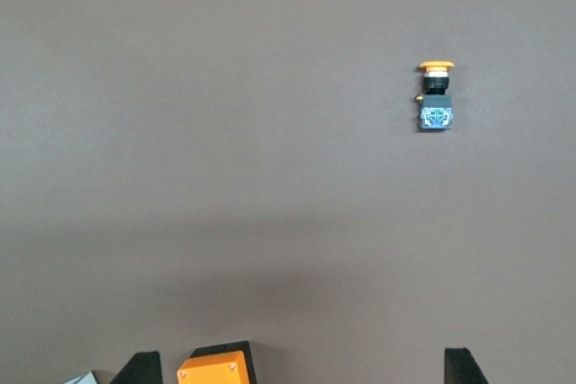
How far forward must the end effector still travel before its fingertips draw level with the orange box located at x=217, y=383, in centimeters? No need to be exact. Roughly 36 centimeters
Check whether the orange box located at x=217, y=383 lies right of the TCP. Nope
